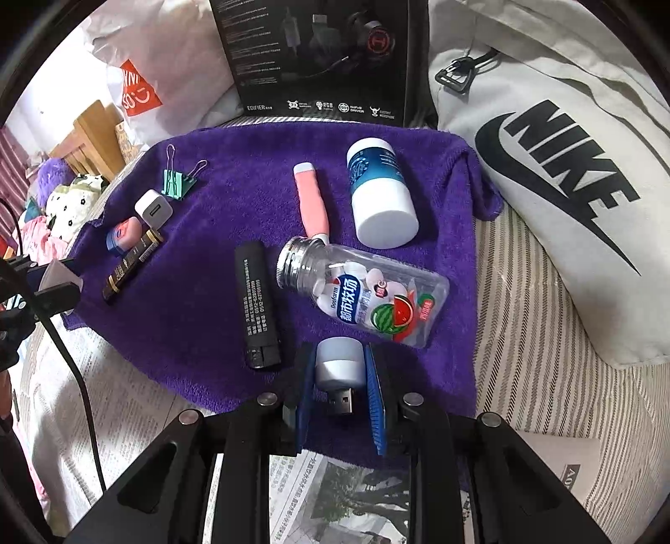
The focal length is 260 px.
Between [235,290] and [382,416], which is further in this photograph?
[235,290]

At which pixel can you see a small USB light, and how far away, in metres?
[337,368], 0.103 metres

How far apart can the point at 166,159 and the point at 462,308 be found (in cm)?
31.8

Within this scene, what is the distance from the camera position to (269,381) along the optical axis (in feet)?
0.41

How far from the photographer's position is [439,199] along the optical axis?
15.5 centimetres

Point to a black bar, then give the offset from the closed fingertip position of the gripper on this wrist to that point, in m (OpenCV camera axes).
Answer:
(256,306), offset (-0.046, -0.025, 0.003)

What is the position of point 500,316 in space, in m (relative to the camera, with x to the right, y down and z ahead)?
(0.097, 0.019, 0.134)

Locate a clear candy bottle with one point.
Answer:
(369, 299)

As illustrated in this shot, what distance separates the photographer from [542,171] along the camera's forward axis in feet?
0.36

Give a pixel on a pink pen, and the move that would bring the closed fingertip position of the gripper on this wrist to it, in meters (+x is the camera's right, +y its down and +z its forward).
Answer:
(311, 203), offset (-0.020, -0.090, 0.033)

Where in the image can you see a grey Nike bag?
(565, 168)

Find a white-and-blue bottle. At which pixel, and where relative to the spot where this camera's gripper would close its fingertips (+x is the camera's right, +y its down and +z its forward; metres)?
(379, 193), offset (0.020, -0.086, 0.002)

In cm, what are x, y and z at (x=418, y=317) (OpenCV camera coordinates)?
(3.3, 1.4, 10.6)

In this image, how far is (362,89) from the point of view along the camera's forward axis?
200 mm

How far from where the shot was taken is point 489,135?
0.14m

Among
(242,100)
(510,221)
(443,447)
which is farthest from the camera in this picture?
(242,100)

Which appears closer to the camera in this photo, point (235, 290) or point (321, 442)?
point (321, 442)

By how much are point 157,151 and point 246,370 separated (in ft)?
0.91

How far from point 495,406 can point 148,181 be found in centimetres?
36.6

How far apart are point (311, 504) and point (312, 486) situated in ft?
0.04

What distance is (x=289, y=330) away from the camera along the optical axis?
0.447 feet

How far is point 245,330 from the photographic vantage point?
128 mm

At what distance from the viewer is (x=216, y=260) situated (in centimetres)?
16.3
